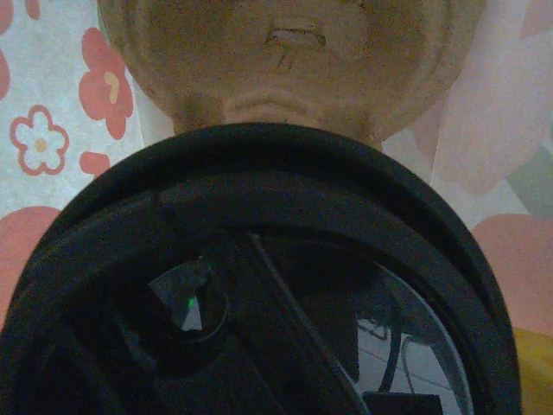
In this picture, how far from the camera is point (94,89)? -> 0.15 m or so.
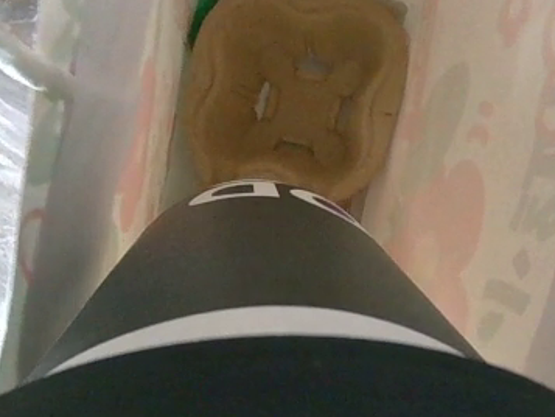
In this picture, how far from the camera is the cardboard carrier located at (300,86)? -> 0.31 m or so.
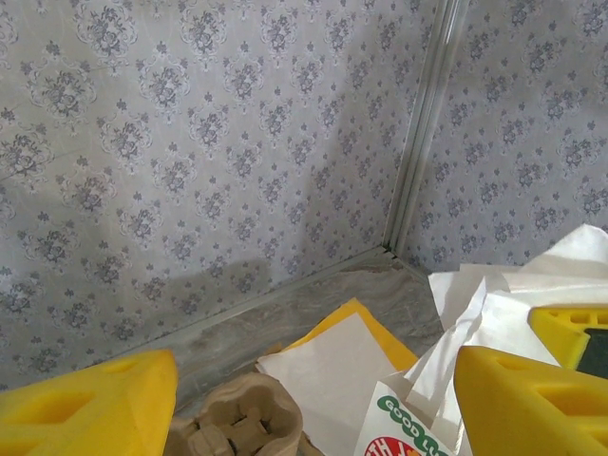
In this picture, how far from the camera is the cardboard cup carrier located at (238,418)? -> 0.45 m or so.
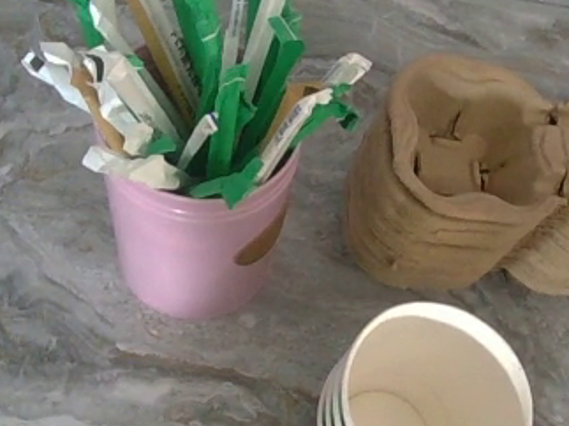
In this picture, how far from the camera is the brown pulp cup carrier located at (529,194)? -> 0.39 m or so.
